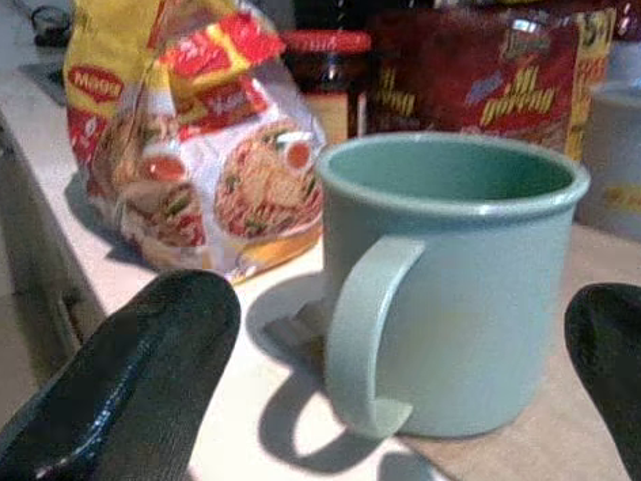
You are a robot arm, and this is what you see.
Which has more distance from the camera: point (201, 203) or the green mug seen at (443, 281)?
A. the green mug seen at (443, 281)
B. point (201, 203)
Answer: B. point (201, 203)
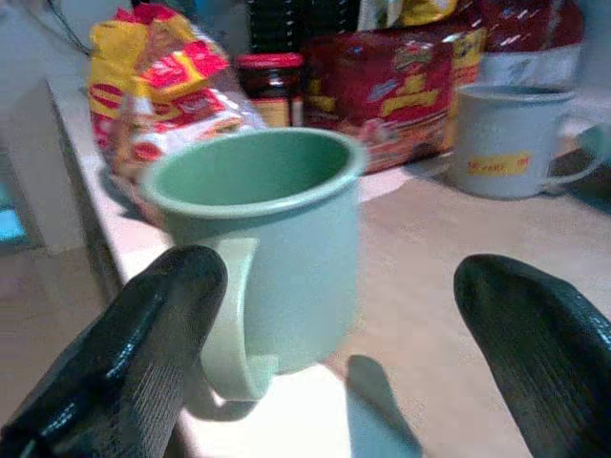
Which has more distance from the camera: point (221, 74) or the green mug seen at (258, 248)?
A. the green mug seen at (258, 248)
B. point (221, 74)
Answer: B. point (221, 74)
